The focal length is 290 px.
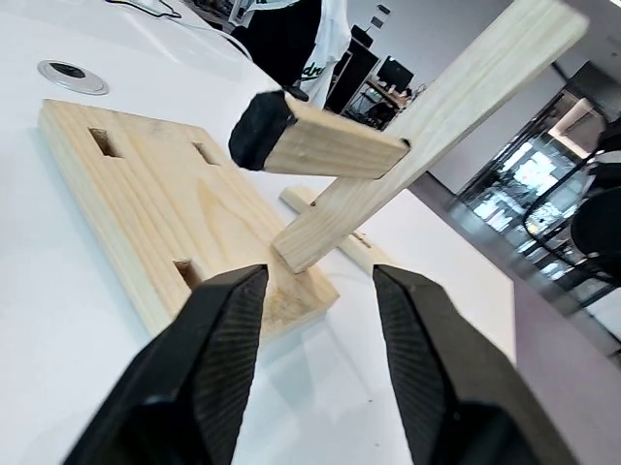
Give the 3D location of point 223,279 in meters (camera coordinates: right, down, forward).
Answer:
(-0.025, 0.007, 0.080)

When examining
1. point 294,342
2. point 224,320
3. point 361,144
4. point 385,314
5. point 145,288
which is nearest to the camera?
point 224,320

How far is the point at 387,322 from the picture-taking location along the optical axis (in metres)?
0.084

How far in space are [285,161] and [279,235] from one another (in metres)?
0.139

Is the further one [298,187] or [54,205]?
[298,187]

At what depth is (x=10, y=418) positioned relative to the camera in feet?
0.399

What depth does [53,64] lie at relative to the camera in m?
0.303

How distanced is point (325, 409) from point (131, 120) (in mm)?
280

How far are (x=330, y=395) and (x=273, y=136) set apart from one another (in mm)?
189

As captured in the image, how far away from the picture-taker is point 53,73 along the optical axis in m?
0.293

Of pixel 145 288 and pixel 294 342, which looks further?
pixel 294 342

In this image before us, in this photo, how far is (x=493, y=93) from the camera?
0.543 ft

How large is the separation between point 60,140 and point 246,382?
22.7cm

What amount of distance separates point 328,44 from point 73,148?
168.1cm

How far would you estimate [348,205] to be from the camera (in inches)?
8.32

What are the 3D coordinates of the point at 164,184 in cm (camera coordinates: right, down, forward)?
(-11.4, -5.1, 21.9)

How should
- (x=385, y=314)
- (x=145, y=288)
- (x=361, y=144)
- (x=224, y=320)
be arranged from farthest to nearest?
(x=145, y=288), (x=361, y=144), (x=385, y=314), (x=224, y=320)

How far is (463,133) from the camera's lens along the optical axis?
17.6cm

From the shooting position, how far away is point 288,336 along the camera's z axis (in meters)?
0.231

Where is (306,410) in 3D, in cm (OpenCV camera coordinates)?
(-0.7, 10.6, 19.8)

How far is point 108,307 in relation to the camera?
6.79 inches

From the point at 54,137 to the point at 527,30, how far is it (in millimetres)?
302

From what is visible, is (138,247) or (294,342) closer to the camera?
(138,247)
